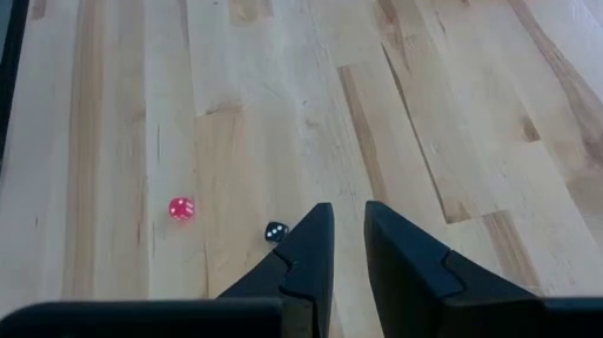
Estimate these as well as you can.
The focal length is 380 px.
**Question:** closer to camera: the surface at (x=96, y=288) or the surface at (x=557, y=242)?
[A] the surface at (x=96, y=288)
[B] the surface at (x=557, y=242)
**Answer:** [B] the surface at (x=557, y=242)

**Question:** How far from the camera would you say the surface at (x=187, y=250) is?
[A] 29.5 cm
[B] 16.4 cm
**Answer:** [A] 29.5 cm

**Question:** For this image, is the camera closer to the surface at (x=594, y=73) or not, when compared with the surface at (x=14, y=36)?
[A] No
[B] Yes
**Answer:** [B] Yes

